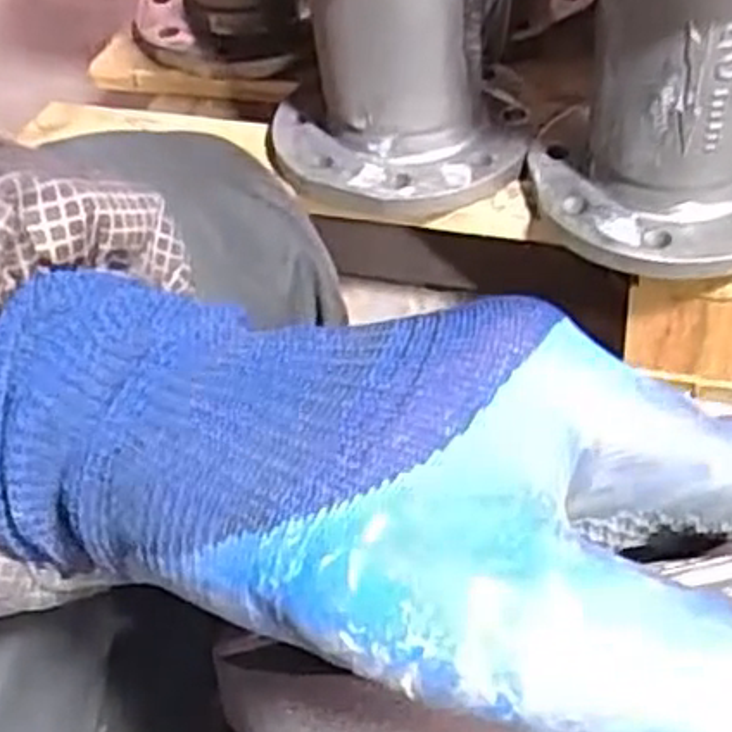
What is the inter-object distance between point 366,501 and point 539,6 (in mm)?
771

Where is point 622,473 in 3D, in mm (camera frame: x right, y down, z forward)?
(44, 19, 178)

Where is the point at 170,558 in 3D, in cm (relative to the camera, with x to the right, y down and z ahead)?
(-3.2, 3.2, 17.3)

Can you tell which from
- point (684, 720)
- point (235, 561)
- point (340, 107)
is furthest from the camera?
point (340, 107)

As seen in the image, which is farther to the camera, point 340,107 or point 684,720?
point 340,107

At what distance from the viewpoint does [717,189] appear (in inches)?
25.59

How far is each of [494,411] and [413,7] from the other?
0.527 meters

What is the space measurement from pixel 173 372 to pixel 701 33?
1.587 feet

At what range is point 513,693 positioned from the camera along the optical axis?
14.2cm

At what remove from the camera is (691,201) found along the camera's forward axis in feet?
2.164

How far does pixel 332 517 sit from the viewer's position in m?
0.158

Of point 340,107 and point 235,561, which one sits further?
point 340,107

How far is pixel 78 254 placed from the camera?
208mm

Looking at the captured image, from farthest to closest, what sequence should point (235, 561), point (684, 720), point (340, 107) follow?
point (340, 107) > point (235, 561) > point (684, 720)

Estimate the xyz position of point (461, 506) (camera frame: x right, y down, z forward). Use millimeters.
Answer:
(15, 21, 156)

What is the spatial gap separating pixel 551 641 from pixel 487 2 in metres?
0.629

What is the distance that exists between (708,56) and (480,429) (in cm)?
48.7

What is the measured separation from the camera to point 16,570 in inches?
8.36

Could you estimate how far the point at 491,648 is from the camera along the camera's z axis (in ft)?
0.471

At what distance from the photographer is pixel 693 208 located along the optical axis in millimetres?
663

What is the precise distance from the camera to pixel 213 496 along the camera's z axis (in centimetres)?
16.8

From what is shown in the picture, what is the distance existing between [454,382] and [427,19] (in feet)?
1.723
